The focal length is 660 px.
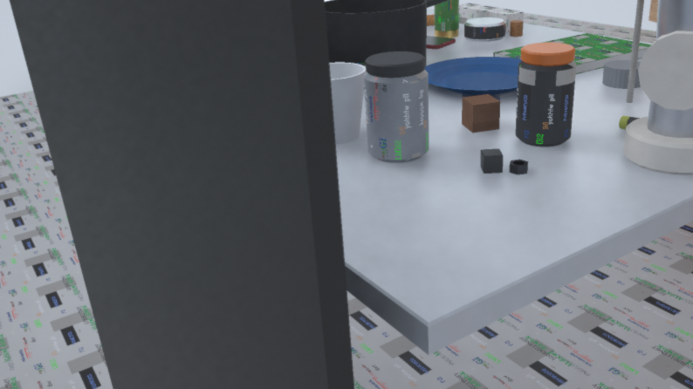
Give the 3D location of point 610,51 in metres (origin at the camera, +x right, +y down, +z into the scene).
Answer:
(0.461, -0.251, 1.140)

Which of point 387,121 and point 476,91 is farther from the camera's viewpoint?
point 476,91

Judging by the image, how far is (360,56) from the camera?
110.0 centimetres

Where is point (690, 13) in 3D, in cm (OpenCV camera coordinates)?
(34.2, -18.0, 64.6)

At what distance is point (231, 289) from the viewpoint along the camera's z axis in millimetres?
558

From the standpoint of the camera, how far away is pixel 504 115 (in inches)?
35.82

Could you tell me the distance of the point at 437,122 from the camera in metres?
0.901

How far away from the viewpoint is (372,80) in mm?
744

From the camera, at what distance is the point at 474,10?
148.4cm

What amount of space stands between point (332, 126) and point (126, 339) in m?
0.950

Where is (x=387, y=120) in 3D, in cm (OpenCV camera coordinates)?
(4.6, -8.4, 75.2)

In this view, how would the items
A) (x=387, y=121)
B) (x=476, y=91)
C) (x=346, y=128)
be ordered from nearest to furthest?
(x=387, y=121) → (x=346, y=128) → (x=476, y=91)

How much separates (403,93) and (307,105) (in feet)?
1.291

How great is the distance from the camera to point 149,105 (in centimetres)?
61.7

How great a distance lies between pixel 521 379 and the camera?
176.1cm

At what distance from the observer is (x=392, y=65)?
0.727 m

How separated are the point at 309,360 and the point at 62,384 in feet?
5.505

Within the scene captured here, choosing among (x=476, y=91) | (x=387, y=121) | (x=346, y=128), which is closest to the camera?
(x=387, y=121)

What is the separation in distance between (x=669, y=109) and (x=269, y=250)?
477 mm

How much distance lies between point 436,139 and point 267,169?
0.454 meters

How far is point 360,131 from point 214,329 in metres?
0.358

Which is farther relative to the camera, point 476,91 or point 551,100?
point 476,91
